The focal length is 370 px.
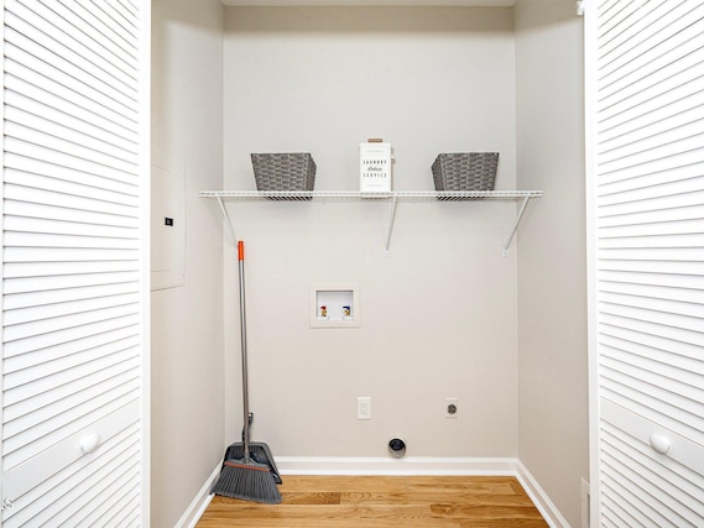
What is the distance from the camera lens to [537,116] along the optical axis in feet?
5.57

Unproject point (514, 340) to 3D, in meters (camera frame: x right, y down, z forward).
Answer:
(0.88, 0.42, 1.95)

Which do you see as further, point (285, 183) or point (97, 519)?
point (285, 183)

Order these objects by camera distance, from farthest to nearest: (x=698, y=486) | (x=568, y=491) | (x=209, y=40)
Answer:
1. (x=209, y=40)
2. (x=568, y=491)
3. (x=698, y=486)

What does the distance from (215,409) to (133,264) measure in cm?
121

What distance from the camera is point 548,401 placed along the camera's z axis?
161cm

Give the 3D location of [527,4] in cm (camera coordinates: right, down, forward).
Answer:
(87, -128, 177)

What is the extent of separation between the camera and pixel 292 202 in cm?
197

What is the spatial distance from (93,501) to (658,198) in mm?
1380

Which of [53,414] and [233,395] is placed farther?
[233,395]

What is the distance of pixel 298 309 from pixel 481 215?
43.6 inches

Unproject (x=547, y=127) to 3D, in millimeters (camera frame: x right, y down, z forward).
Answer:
(880, -610, 1608)

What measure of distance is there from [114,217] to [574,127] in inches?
62.4

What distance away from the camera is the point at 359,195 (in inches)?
71.6

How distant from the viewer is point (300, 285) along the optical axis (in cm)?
199

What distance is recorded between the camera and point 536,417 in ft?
5.67

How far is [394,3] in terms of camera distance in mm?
1942

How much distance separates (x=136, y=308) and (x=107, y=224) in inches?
8.7

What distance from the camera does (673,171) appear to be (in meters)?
0.72

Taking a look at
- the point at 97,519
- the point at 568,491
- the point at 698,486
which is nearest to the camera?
the point at 698,486

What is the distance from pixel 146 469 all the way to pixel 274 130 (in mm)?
1616

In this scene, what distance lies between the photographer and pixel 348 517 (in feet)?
5.38

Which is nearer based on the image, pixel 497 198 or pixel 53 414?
pixel 53 414
